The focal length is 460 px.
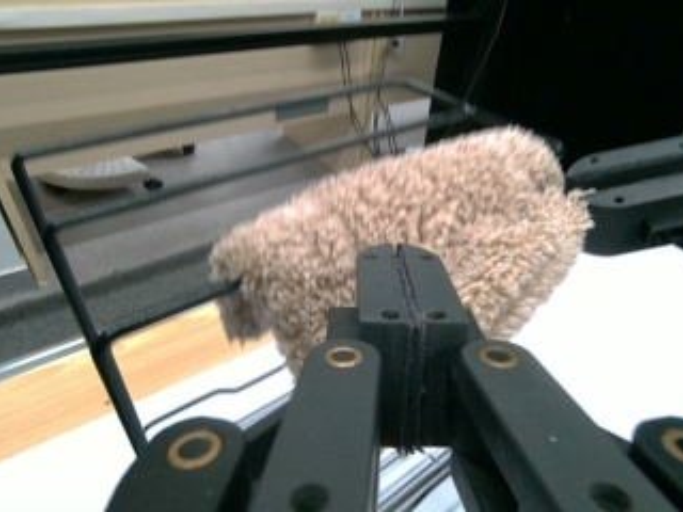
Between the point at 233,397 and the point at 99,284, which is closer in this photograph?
the point at 233,397

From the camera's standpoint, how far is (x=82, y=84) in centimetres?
115.0

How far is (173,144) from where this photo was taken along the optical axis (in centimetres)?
137.2

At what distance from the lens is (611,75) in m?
1.295

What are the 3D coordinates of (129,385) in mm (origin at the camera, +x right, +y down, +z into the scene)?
(-191, 117, 418)

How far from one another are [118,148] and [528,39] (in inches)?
50.56

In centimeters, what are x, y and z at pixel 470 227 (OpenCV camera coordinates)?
(4.2, -0.9, 14.9)

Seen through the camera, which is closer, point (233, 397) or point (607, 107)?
point (233, 397)

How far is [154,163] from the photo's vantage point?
6.295 ft

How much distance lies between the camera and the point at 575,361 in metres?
0.455

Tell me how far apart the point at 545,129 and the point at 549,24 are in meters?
0.313

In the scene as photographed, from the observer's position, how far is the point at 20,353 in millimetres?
1168

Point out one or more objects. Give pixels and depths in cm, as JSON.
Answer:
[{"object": "cloth", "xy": [406, 214], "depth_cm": 14.7}]

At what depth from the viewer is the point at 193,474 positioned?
51mm

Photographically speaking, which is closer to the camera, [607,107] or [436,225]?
[436,225]

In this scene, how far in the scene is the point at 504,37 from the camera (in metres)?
1.387

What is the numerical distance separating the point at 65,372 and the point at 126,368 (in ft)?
0.177

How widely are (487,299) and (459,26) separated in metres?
1.399
